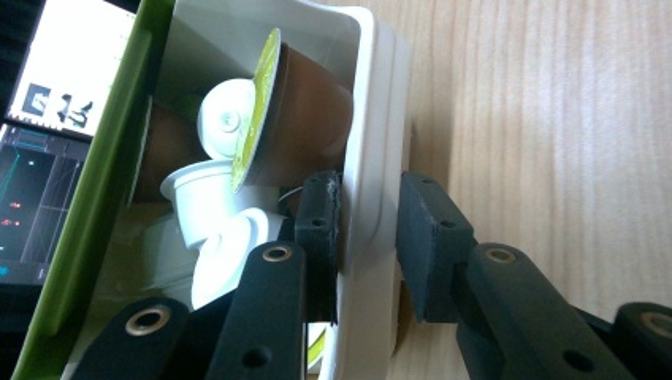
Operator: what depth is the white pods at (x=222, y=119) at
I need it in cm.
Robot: 13.1 centimetres
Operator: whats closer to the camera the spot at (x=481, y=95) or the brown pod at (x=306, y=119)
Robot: the brown pod at (x=306, y=119)
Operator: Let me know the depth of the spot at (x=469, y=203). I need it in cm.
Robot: 14.0 centimetres
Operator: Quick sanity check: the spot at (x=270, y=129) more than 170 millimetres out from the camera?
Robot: no
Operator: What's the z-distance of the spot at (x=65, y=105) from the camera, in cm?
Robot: 175.1 centimetres
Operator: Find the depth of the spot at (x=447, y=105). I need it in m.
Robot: 0.164 metres
